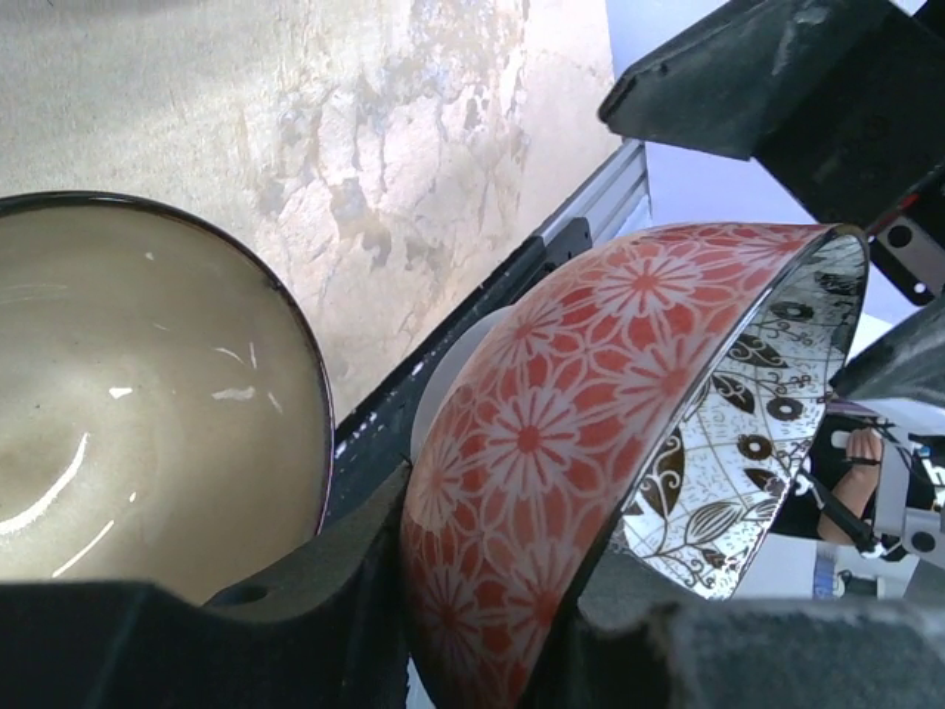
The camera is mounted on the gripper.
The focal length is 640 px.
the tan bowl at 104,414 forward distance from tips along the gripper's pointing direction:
0.03 m
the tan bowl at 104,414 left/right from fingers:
0.11 m left
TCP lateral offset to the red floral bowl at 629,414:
0.02 m right
